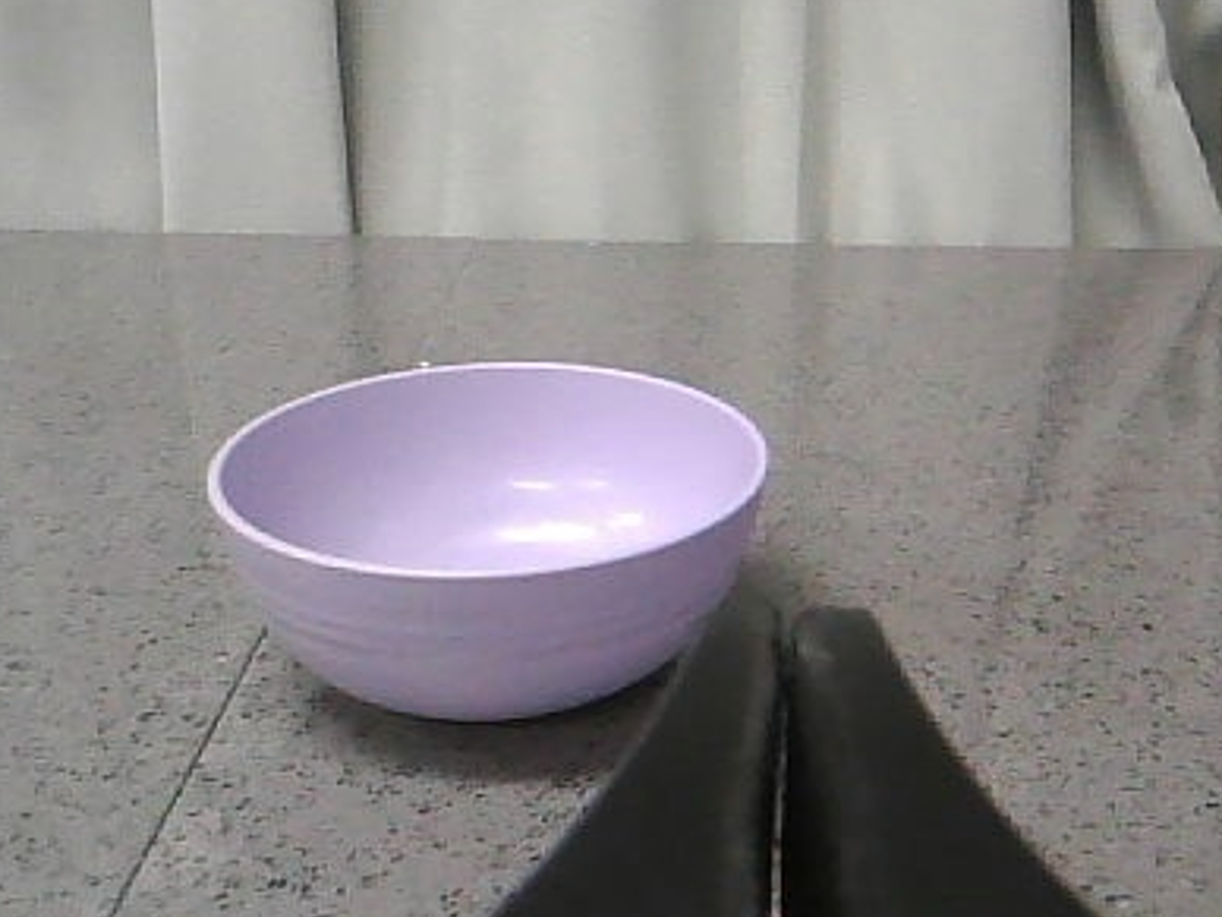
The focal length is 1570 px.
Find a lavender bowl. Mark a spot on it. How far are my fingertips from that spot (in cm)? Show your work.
Where the fingertips would meet: pixel (792, 726), depth ≈ 12.0 cm
Lavender bowl: pixel (470, 540), depth ≈ 43.6 cm
Ahead = object depth − fingertip depth = 43.6 − 12.0 = 31.6 cm
Right of the fingertips ≈ -8.9 cm
Down from the fingertips ≈ 2.7 cm
Distance = √(ahead² + right² + down²) = √(31.6² + (-8.9)² + 2.7²) = 32.9 cm
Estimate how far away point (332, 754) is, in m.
0.367
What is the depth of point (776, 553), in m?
0.476
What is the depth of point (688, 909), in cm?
7.7
